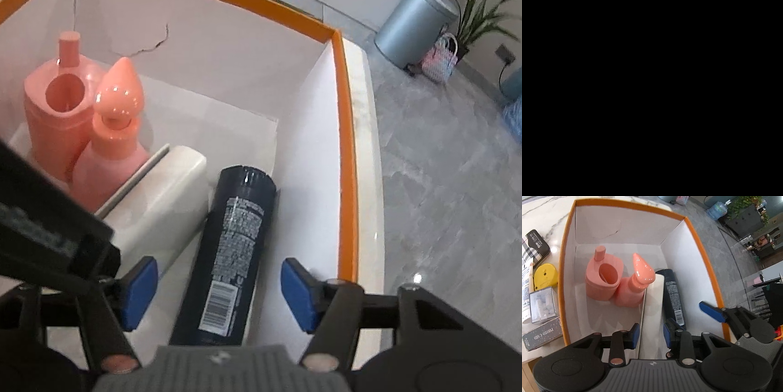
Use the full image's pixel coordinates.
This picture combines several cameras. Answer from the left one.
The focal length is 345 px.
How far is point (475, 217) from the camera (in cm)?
103.5
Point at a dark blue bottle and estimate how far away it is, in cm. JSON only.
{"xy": [226, 241], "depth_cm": 21.5}
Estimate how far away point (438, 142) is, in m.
1.183
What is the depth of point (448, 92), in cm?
147.8
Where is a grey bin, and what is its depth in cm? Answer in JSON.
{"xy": [414, 21], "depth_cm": 119.5}
